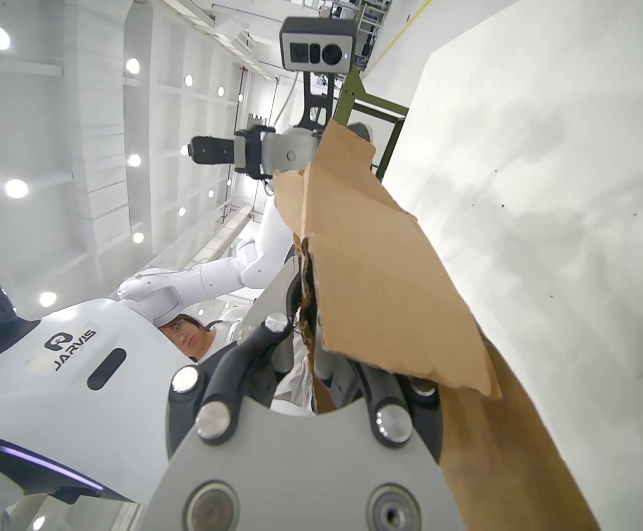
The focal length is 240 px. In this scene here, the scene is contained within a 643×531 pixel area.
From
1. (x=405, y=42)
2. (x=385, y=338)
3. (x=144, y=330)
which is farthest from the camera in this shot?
(x=405, y=42)

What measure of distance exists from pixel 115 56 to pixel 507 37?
4.131 meters

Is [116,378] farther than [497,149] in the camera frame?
Yes

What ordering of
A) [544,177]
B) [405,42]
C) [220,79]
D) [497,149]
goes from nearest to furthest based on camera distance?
[544,177] < [497,149] < [405,42] < [220,79]

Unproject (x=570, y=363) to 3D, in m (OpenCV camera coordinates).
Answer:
(0.176, 0.086, 0.157)

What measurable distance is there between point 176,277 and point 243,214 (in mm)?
5125

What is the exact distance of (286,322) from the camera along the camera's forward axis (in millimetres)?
87

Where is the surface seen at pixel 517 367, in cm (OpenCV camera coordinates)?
(16.5, 10.6, 19.4)

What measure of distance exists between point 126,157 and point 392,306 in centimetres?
454.2

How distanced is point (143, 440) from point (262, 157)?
16.28 inches

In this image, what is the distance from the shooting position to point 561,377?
0.160 meters

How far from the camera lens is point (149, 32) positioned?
280.6 centimetres

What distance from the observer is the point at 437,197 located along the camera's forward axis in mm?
372

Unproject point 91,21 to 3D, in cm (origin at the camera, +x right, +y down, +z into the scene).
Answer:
(-254.4, -239.7, 222.9)

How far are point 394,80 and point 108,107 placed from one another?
3431mm

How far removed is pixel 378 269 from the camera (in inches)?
3.82

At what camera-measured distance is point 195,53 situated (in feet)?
11.649

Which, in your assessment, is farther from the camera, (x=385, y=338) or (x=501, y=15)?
(x=501, y=15)

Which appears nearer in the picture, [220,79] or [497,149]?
[497,149]

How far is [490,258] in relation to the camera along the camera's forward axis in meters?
0.251

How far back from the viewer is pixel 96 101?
2617 millimetres

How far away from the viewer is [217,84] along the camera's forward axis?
421.6 centimetres

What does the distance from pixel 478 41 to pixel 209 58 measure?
497.0 cm
